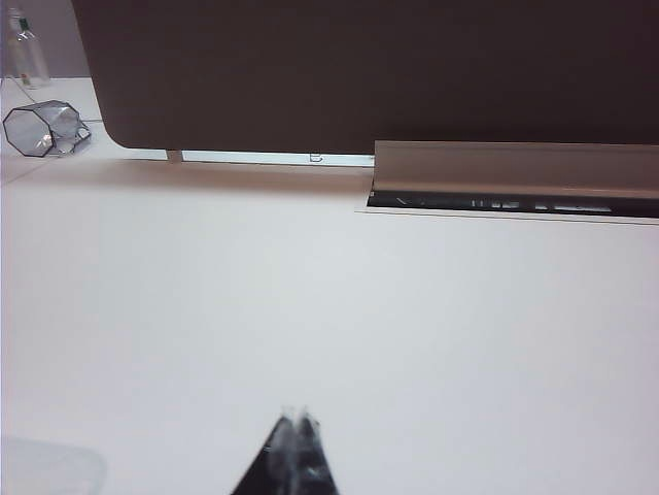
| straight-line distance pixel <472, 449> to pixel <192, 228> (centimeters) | 38 |
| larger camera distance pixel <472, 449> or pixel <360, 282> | pixel <360, 282> |
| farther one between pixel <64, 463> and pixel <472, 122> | pixel <472, 122> |
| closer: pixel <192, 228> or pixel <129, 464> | pixel <129, 464> |
